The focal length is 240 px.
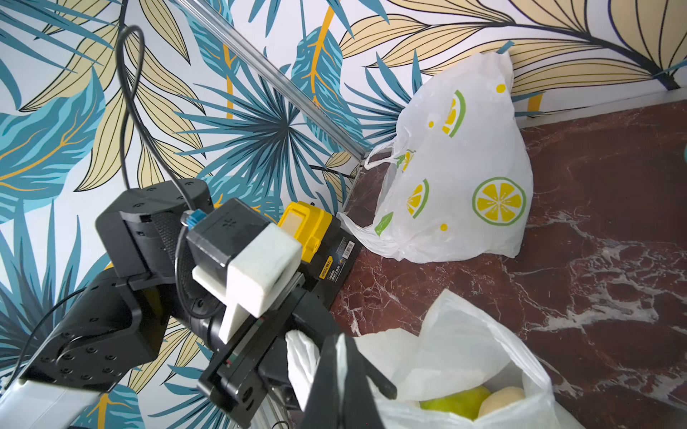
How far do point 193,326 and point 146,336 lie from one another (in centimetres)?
3.3

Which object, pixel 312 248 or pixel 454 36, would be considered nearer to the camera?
pixel 454 36

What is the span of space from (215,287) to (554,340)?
1.289 ft

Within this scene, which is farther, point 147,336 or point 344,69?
point 344,69

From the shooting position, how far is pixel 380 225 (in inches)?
19.15

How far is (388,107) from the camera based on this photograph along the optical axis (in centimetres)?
62.5

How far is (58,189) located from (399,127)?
28.71 inches

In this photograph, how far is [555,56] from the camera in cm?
36.9

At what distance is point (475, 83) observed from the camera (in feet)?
1.222

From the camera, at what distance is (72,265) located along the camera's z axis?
499 mm

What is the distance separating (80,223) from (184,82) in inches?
14.35

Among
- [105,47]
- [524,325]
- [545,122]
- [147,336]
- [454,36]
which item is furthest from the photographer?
[105,47]

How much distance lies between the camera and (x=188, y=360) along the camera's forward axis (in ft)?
2.082

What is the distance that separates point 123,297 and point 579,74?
2.052 ft

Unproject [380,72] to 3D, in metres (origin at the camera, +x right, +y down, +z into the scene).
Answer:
(0.097, -0.290, 0.540)

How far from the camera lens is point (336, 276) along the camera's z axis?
60.1 centimetres

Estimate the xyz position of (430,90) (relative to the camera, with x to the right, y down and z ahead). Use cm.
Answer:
(18.5, -22.3, 47.8)

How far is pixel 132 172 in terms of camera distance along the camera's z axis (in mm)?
542

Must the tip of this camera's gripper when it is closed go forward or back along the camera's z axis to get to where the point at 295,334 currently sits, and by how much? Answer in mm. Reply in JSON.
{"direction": "forward", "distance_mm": 61}

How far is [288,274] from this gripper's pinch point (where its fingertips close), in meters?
0.041

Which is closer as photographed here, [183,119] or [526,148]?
[526,148]

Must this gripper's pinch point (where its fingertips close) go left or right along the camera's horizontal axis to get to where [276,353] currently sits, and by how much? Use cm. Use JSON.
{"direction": "left", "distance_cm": 3.9}

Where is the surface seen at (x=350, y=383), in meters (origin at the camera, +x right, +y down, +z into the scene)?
(0.004, 0.046, 0.070)

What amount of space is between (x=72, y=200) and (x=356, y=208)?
2.120 ft

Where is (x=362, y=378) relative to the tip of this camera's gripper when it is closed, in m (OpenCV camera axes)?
(0.007, -0.005, -0.024)

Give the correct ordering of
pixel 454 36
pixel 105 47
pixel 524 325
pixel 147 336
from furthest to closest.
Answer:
pixel 105 47 > pixel 454 36 > pixel 524 325 > pixel 147 336

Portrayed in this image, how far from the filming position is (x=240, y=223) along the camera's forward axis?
0.114m
